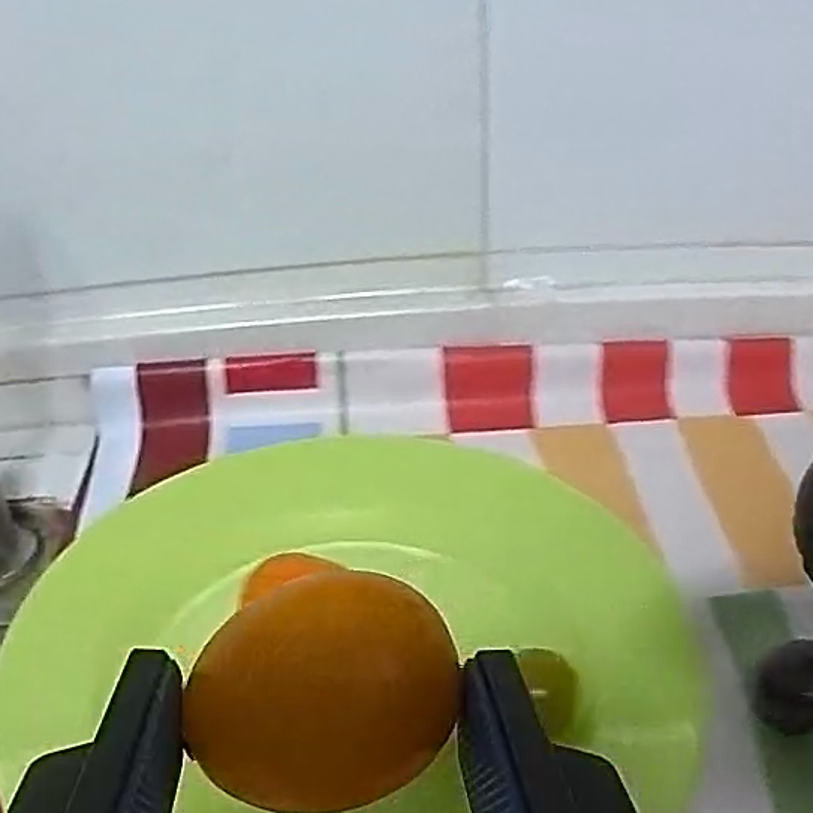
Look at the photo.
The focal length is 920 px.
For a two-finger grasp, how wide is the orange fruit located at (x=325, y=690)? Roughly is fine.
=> About 4 centimeters.
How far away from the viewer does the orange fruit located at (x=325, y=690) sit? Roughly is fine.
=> It's roughly 11 centimeters from the lens.
